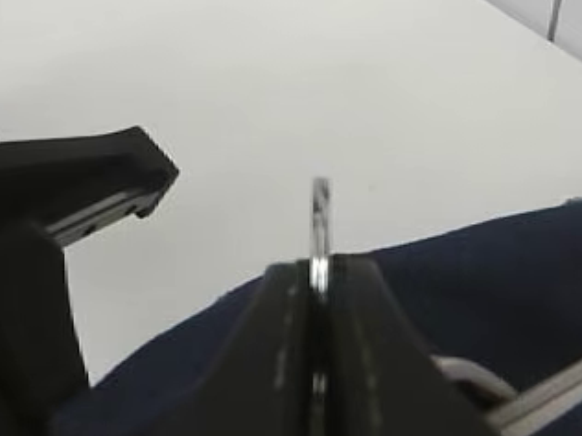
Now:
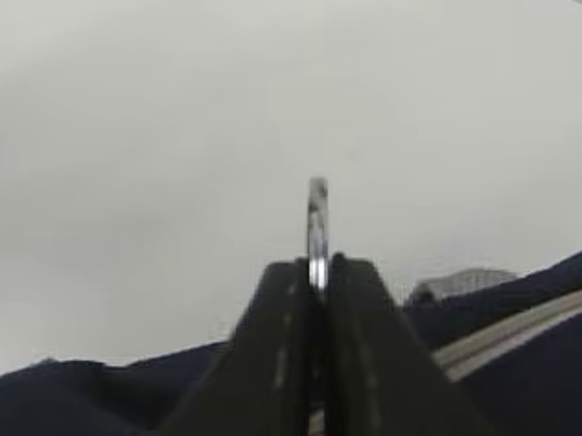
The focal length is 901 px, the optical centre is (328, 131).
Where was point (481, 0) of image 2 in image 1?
[488, 49]
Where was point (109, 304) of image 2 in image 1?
[127, 315]
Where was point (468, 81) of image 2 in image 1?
[477, 125]
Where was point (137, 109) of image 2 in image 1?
[151, 125]
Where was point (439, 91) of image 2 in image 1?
[449, 132]
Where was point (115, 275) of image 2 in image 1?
[132, 287]
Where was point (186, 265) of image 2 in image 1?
[204, 282]
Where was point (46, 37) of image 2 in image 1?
[56, 46]
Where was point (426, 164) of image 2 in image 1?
[439, 201]
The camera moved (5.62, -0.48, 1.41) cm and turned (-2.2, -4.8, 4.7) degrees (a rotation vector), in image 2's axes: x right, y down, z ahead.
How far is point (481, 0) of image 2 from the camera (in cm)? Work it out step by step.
Match in image 1: (488, 49)
Lens distortion: small
With the camera's turn undone = (488, 49) rotated by (2.2, 4.8, -4.7) degrees = (559, -4)
Shift in x = 559 - 481 = 78 px
Pixels from centre = 559 - 328 = 231 px
Depth = (focal length * move right - pixels from centre * move ahead) / shift = (901 * 5.62 - 231 * 1.41) / 78 = (5063.62 - 325.71) / 78 = 4737.91 / 78 = 60.7 cm
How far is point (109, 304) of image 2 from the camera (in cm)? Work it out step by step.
Match in image 1: (127, 315)
Lens distortion: small
With the camera's turn undone = (127, 315) rotated by (2.2, 4.8, -4.7) degrees = (220, 289)
Shift in x = 220 - 109 = 111 px
Pixels from centre = 220 - 328 = -108 px
Depth = (focal length * move right - pixels from centre * move ahead) / shift = (901 * 5.62 - (-108) * 1.41) / 111 = (5063.62 - (-152.28)) / 111 = 5215.9 / 111 = 47.0 cm
